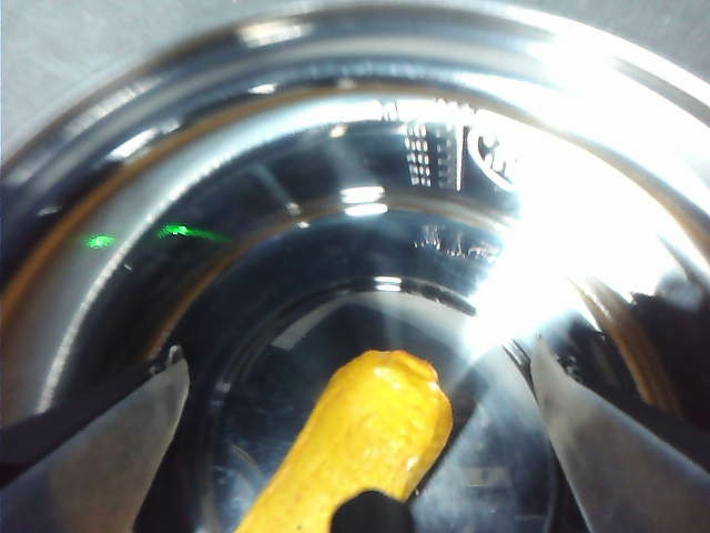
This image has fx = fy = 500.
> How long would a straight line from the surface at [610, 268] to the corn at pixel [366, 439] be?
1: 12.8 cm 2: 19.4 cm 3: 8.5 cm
3
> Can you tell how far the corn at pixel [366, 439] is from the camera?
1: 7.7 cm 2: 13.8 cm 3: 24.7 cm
2
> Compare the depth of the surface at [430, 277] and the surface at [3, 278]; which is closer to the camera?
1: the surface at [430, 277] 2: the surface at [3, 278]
2
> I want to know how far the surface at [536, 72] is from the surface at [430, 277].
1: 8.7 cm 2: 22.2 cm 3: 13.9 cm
1
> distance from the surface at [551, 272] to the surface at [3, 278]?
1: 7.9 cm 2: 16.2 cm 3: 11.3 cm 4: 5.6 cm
2
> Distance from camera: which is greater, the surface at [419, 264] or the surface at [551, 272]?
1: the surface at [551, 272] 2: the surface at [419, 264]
2
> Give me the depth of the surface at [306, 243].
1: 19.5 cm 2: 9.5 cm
1
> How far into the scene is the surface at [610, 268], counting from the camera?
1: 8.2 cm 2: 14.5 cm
2
